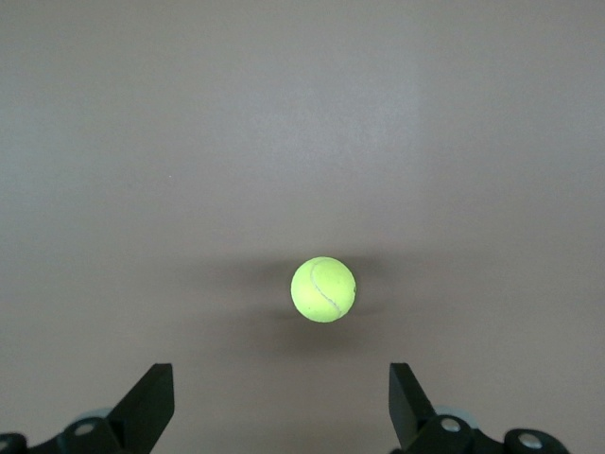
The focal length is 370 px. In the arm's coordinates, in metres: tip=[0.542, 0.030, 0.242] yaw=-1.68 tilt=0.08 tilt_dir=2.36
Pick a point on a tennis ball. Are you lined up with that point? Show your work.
Tennis ball: pixel (324, 288)
Where the gripper would land: (305, 263)
Gap right in the image: about 0.020 m
Gap up in the image: about -0.019 m
Image right, in the arm's axes = (cos(yaw), sin(yaw)) = (cos(-1.68), sin(-1.68)) = (-0.109, -0.994)
Image up, in the arm's axes = (-sin(yaw), cos(yaw)) = (0.994, -0.109)
Move = gap right * image right + gap up * image up = 0.020 * (-0.109, -0.994) + (-0.019) * (0.994, -0.109) = (-0.021, -0.018) m
Goal = tip + move = (0.542, 0.030) + (-0.021, -0.018) = (0.521, 0.012) m
Distance to move = sqrt((-0.021)^2 + (-0.018)^2) = 0.028 m
Lined up (within 0.02 m)? 0.028 >= 0.02, so no
